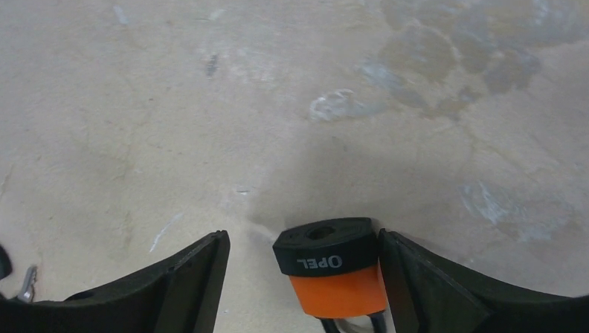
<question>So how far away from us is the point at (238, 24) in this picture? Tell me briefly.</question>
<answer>Roughly 148 mm.</answer>
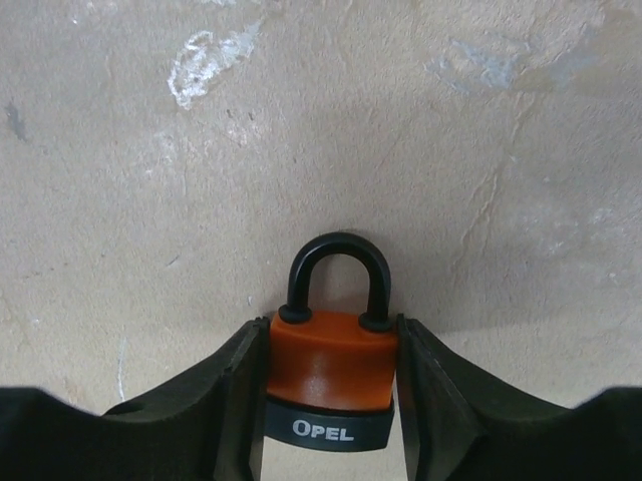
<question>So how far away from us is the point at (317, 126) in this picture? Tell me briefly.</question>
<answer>Roughly 131 mm.</answer>
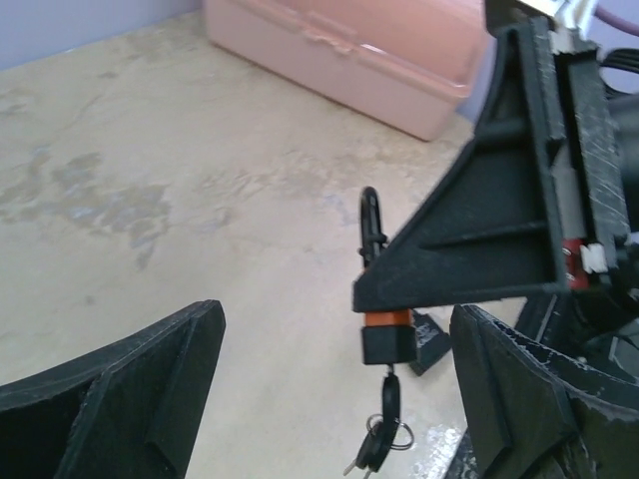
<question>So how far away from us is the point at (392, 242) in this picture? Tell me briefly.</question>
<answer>Roughly 173 mm.</answer>
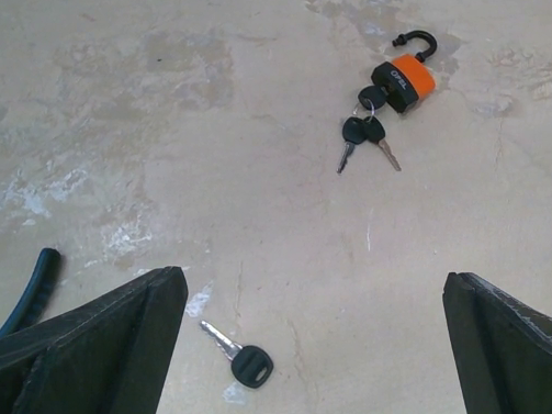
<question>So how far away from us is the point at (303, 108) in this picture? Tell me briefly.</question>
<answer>Roughly 418 mm.</answer>
